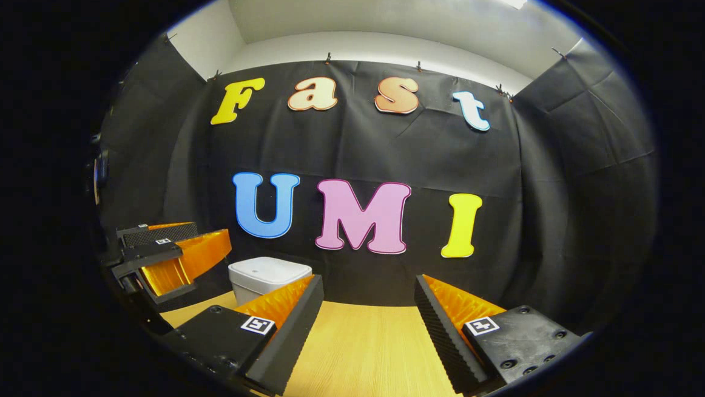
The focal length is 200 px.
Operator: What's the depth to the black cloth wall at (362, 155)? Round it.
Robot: about 0.73 metres
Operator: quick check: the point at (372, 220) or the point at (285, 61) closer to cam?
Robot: the point at (372, 220)
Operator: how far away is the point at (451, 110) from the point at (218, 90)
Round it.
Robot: about 1.23 metres
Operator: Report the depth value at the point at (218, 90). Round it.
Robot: about 0.72 metres
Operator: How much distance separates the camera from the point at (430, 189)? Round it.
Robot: about 0.69 metres
